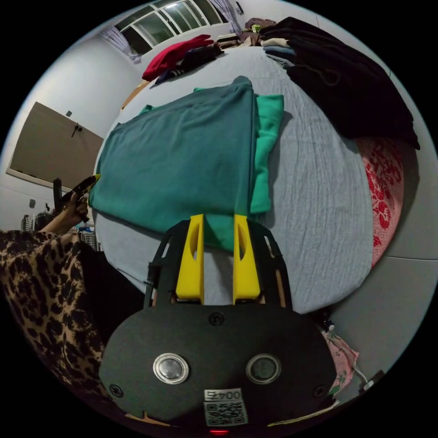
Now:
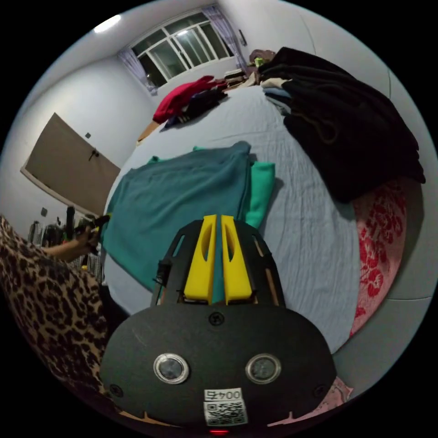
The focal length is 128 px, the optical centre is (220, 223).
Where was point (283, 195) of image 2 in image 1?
[292, 124]
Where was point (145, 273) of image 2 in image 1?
[144, 214]
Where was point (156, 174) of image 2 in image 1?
[151, 119]
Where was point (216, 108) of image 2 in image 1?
[213, 62]
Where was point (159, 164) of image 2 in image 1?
[153, 110]
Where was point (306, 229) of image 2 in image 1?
[319, 152]
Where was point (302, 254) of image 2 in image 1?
[319, 173]
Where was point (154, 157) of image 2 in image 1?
[147, 106]
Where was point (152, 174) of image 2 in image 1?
[146, 120]
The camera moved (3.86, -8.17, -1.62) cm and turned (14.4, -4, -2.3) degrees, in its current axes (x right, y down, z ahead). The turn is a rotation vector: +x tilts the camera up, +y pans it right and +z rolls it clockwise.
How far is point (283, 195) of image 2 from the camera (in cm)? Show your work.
Match in image 1: (292, 124)
Lens distortion: too large to triangulate
Depth ≈ 22.2 cm
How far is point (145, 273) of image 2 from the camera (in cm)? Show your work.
Match in image 1: (144, 214)
Lens distortion: too large to triangulate
Depth ≈ 24.4 cm
